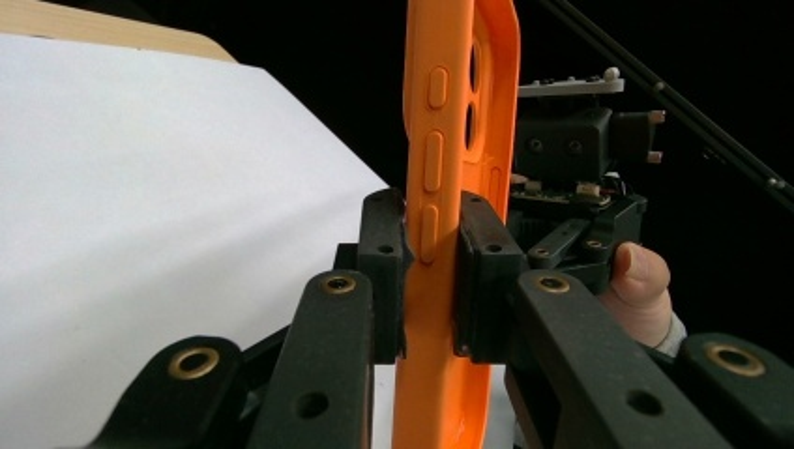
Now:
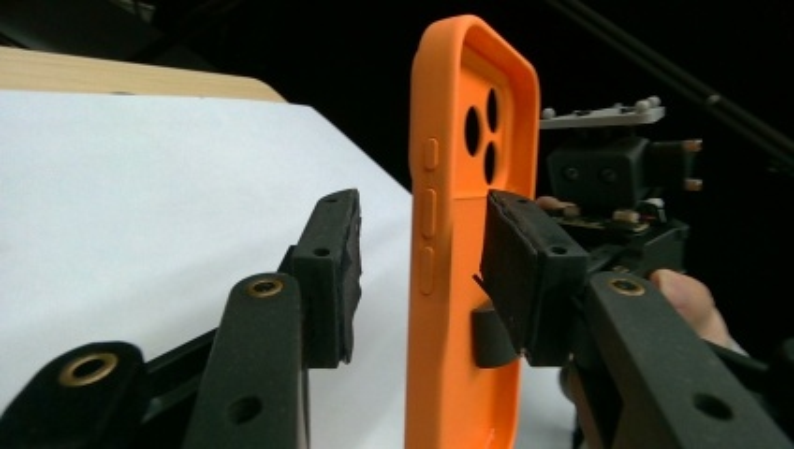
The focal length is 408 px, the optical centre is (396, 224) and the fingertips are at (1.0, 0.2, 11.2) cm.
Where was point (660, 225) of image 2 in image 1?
[621, 199]
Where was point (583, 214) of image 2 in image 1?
[544, 188]
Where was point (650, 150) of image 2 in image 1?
[614, 121]
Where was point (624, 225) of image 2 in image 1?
[588, 199]
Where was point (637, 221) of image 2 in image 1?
[599, 195]
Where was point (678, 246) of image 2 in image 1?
[638, 219]
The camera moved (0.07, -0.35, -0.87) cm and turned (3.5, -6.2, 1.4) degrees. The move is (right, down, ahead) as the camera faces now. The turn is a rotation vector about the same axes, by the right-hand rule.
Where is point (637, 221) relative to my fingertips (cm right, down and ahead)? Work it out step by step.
Match in image 1: (599, 195)
Lens distortion: small, but the point shifts too little to triangulate reliably
Depth ≈ 19.7 cm
Right of the camera = (x - centre x) * depth / focal length = (637 - 396) * 19.7 / 408 = 11.6 cm
Down from the camera = (y - centre y) * depth / focal length = (221 - 224) * 19.7 / 408 = -0.1 cm
Offset = (right, down, depth) - fingertips = (11.6, -0.1, 19.7) - (1.0, 0.2, 11.2) = (10.6, -0.3, 8.5) cm
If I closed now, would that point be between the fingertips? no
